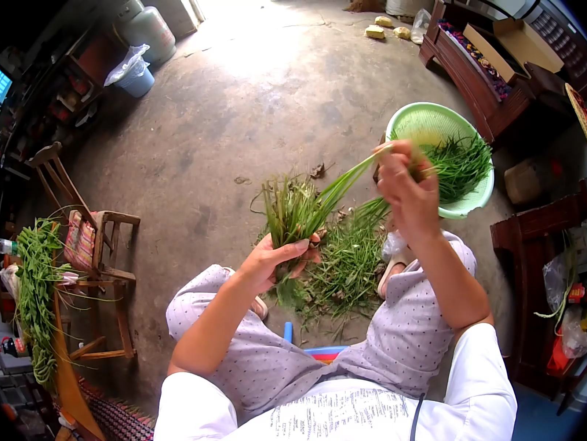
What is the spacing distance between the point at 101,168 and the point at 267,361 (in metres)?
1.616

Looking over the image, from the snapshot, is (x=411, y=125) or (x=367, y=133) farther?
(x=367, y=133)

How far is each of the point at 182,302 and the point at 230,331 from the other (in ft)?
0.409

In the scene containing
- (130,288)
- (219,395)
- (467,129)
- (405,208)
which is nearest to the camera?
(405,208)

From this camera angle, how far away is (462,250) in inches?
13.03

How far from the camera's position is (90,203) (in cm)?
110.3

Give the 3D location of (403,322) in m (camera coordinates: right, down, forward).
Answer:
(0.222, 0.206, 0.385)

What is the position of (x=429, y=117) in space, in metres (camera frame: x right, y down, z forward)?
(0.397, -0.301, 0.521)

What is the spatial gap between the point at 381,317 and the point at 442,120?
22.64 inches

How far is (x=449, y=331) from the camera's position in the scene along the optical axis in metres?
0.307

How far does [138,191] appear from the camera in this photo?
104.2 cm

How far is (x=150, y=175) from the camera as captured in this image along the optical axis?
41.54 inches

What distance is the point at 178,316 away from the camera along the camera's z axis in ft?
1.183

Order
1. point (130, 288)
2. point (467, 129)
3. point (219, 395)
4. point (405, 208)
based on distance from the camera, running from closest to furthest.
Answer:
point (405, 208)
point (219, 395)
point (467, 129)
point (130, 288)

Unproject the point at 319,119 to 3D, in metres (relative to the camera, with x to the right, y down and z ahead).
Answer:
(0.119, -0.454, 0.949)

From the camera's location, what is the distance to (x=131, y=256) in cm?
95.9

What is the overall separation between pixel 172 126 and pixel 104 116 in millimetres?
994

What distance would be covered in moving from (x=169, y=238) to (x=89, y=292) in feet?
2.499

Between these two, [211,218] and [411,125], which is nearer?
[411,125]

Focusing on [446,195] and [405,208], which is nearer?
[405,208]

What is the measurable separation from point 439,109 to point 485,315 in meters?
0.526

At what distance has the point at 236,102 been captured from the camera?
3.384ft

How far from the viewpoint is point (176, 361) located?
0.296 meters
